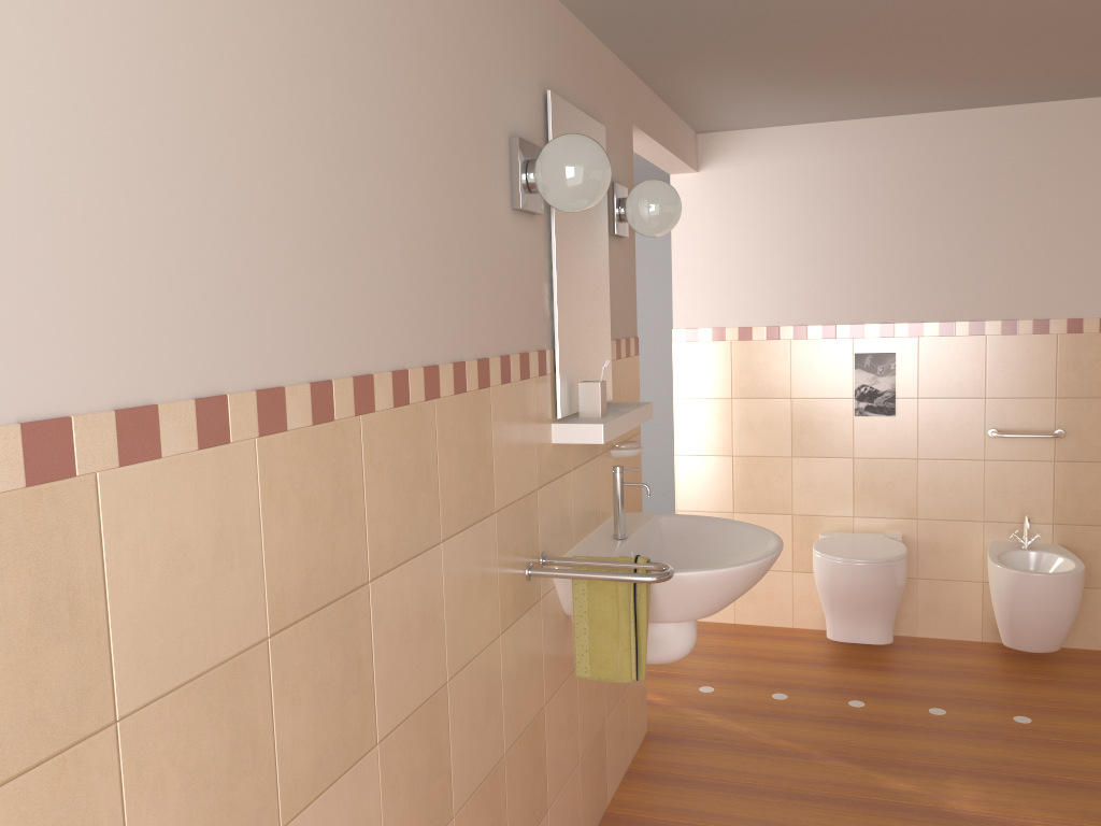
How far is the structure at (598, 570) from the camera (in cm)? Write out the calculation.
Edges: (526, 566), (674, 571)
Real size: about 34.1 cm
Size in pixels = sqrt((674 - 526)^2 + (571 - 566)^2) = 148 px
Focal length: about 950 px
Depth = focal length * real size / size in pixels = 950 * 34.1 / 148 = 218.9 cm
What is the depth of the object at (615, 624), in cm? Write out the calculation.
Edges: (610, 581), (610, 681)
Real size: about 24.0 cm
Size in pixels = 681 - 581 = 100 px
Depth = focal length * real size / size in pixels = 950 * 24.0 / 100 = 228.0 cm
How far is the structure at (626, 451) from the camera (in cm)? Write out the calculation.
Edges: (610, 452), (642, 448)
Real size: about 9.8 cm
Size in pixels = sqrt((642 - 610)^2 + (452 - 448)^2) = 32 px
Depth = focal length * real size / size in pixels = 950 * 9.8 / 32 = 290.9 cm
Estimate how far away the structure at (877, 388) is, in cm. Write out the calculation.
Edges: (874, 353), (875, 415)
Real size: about 27.3 cm
Size in pixels = sqrt((875 - 874)^2 + (415 - 353)^2) = 62 px
Depth = focal length * real size / size in pixels = 950 * 27.3 / 62 = 418.3 cm
